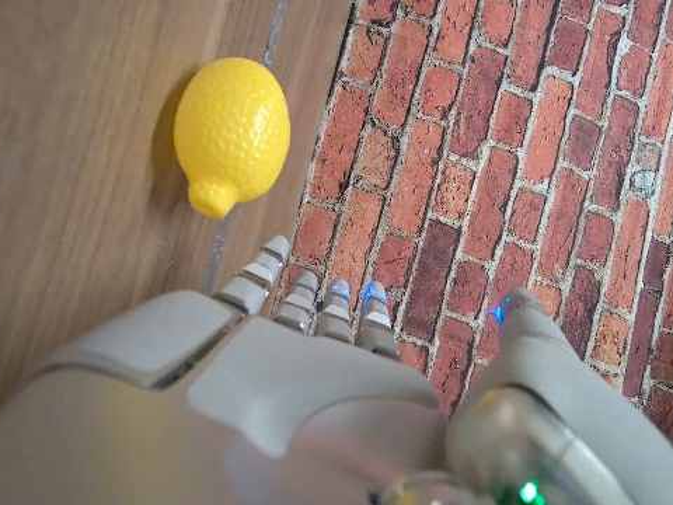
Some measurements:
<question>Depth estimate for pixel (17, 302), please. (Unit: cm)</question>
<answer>Approximately 12.2 cm.</answer>
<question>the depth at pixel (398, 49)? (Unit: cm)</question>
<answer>54.1 cm, roughly.</answer>
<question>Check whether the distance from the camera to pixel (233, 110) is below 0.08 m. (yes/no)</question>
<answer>no</answer>
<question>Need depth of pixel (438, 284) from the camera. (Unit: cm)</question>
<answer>The depth is 50.9 cm.</answer>
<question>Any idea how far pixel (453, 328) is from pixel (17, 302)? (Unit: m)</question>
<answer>0.502 m or so.</answer>
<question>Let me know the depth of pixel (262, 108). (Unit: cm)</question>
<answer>16.8 cm from the camera.</answer>
